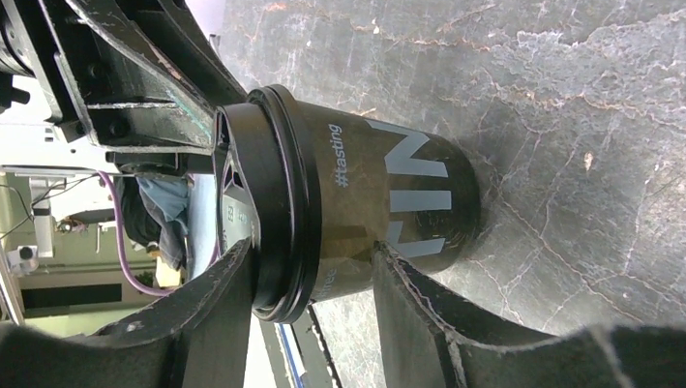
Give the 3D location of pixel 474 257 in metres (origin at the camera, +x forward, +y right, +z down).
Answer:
(0.191, 0.059, 0.029)

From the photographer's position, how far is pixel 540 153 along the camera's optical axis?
0.163m

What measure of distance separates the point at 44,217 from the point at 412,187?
95.1 cm

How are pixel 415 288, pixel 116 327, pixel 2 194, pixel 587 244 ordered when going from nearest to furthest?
1. pixel 116 327
2. pixel 415 288
3. pixel 587 244
4. pixel 2 194

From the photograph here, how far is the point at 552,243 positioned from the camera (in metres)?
0.157

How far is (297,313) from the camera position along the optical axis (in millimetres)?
141

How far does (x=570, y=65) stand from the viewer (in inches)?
6.02

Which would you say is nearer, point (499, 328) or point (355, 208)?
point (499, 328)

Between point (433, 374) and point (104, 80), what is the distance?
20.7cm

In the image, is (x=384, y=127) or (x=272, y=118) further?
(x=384, y=127)

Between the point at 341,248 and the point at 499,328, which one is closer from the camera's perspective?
the point at 499,328

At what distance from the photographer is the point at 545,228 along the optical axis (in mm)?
160

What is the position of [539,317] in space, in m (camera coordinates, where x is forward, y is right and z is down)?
(0.162, 0.074, 0.047)

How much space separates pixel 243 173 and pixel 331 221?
0.032 m

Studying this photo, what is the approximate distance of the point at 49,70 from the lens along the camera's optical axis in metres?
0.196

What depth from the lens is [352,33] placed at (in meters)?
0.293

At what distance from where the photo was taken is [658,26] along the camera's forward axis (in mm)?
129

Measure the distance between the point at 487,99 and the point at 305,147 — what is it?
0.094 meters

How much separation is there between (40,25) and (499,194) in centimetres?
22.5

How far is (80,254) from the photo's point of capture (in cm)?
459.0

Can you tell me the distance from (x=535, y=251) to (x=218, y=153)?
128 millimetres

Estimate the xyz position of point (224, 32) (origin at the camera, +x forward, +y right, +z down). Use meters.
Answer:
(0.654, -0.187, -0.255)

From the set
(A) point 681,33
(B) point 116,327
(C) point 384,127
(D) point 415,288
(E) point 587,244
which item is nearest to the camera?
(B) point 116,327
